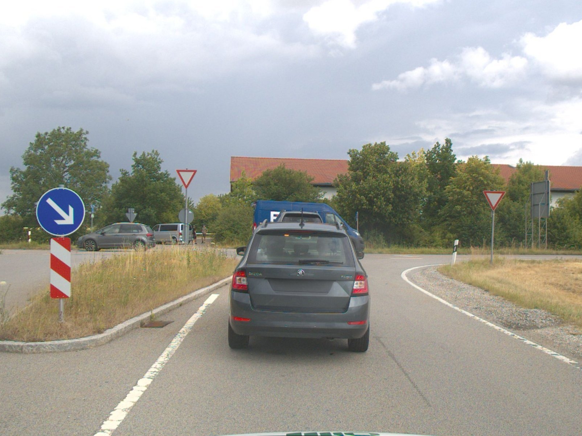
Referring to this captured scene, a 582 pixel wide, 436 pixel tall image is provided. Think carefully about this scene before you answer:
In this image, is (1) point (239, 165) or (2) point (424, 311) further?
(1) point (239, 165)

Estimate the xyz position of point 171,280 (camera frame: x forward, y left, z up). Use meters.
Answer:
(12.06, 2.44, -1.21)

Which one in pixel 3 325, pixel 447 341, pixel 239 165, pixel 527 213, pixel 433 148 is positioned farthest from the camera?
pixel 239 165

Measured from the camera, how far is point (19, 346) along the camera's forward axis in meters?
6.53

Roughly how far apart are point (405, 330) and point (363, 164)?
3937 cm

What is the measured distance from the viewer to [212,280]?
12636 mm

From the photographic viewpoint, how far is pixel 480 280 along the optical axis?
15.7m

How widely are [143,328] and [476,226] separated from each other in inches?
1621

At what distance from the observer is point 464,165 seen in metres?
48.6

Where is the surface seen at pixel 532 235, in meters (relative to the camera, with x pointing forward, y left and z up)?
(42.06, -17.44, -1.20)

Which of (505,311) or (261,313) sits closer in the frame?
(261,313)

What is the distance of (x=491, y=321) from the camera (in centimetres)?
944

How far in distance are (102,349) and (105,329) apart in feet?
1.88

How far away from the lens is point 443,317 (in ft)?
31.6

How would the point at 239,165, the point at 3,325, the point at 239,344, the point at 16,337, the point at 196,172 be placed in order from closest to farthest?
the point at 239,344
the point at 16,337
the point at 3,325
the point at 196,172
the point at 239,165

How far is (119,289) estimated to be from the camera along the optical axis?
10.4m

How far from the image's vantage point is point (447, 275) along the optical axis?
57.7ft

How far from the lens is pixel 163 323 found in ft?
27.3

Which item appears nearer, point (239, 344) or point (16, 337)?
point (239, 344)

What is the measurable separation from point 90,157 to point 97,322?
40.2m

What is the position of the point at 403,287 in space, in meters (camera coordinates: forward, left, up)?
(14.16, -2.71, -1.61)

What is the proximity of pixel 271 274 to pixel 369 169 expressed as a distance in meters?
41.1

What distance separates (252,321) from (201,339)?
151 cm
